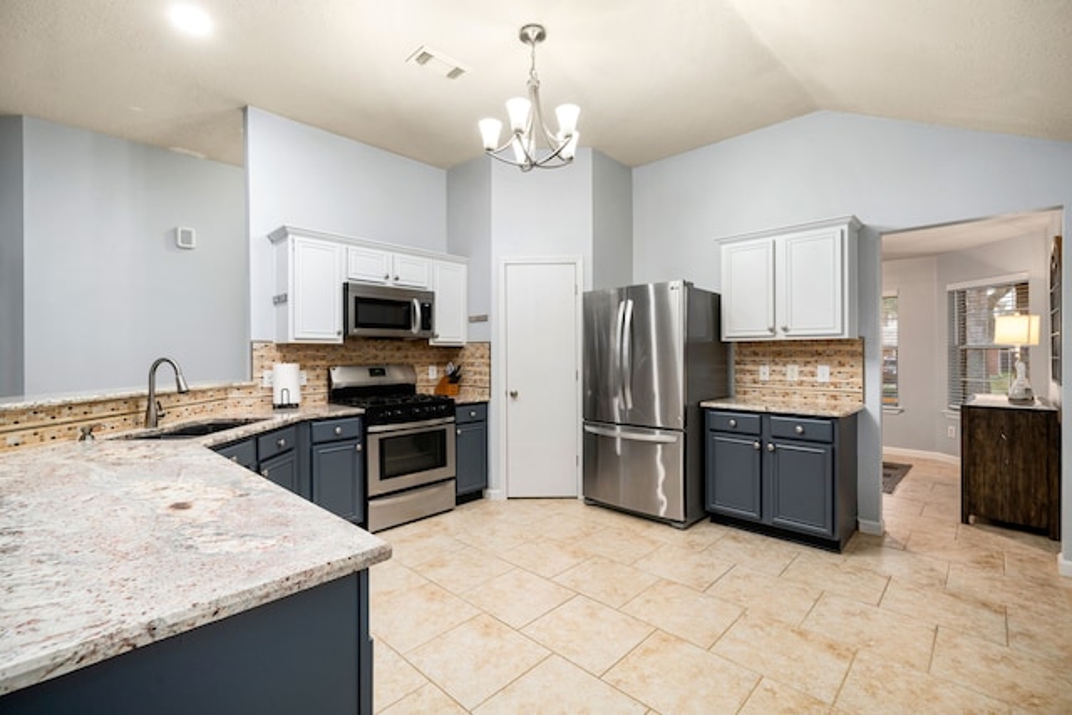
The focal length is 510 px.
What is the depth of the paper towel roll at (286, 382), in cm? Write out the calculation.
Edges: (284, 362), (287, 407)
Physical size ≈ 31.5 cm
Size in the image = √((287 − 284)² + (407 − 362)²) = 45 px
Distance from the camera = focal length × physical size / size in the image = 510 × 31.5 / 45 = 357.0 cm
